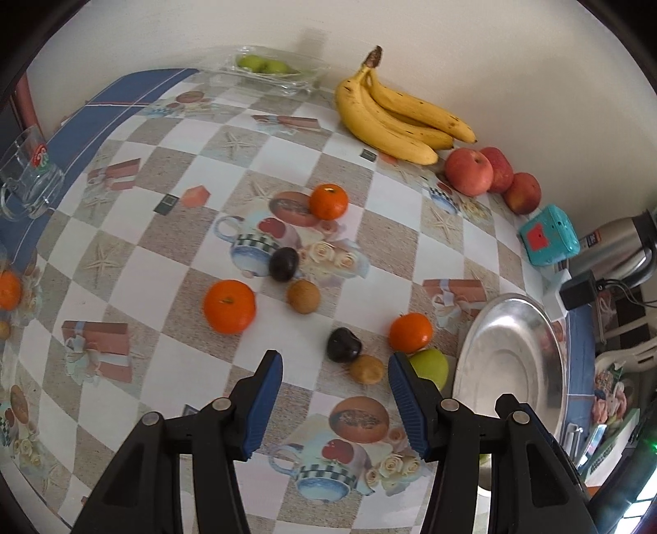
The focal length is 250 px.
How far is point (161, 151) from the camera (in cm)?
21.3
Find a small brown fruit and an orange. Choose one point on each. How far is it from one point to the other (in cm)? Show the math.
Small brown fruit: at (304, 297), depth ~ 18.5 cm
Orange: at (229, 304), depth ~ 15.8 cm
Offset in the image plane ~ 4.8 cm
Depth offset = 18.5 - 15.8 = 2.7 cm
Total distance = sqrt(offset in the image plane**2 + depth offset**2) = sqrt(4.8**2 + 2.7**2) = 5.5 cm
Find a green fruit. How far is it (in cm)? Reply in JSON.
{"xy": [430, 364], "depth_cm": 17.8}
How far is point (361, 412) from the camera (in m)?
0.186
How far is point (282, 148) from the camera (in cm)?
25.3
